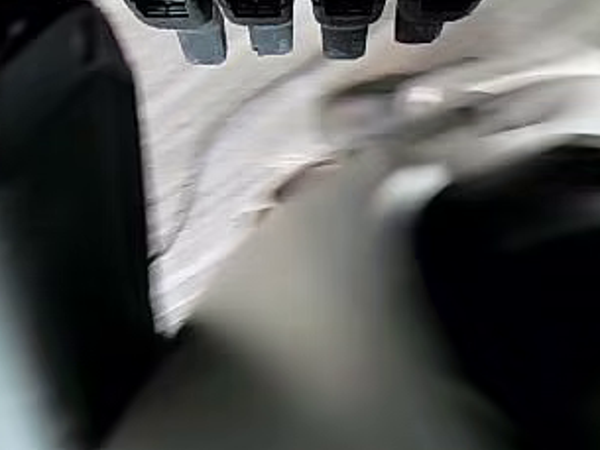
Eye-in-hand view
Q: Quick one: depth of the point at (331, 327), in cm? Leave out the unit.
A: 10.3
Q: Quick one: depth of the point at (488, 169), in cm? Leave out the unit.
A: 12.3
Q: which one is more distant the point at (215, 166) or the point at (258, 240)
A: point at (215, 166)
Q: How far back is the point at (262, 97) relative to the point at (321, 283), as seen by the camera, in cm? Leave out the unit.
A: 54.6
